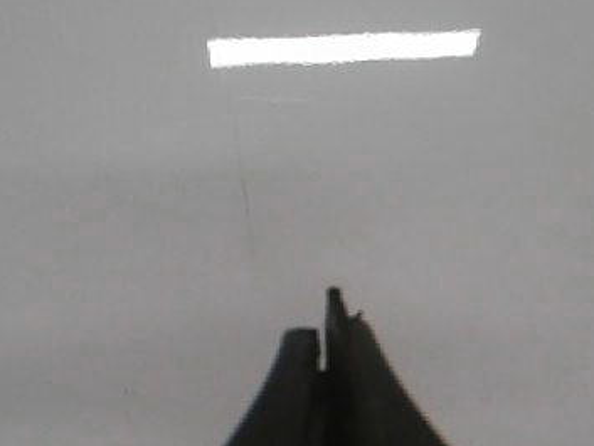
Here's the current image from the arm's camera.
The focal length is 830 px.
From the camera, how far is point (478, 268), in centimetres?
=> 32cm
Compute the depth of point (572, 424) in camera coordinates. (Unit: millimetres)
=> 328mm
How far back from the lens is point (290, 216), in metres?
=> 0.31m
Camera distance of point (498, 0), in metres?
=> 0.30m
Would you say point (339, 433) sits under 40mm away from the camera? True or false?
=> false
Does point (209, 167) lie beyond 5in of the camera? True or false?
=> true
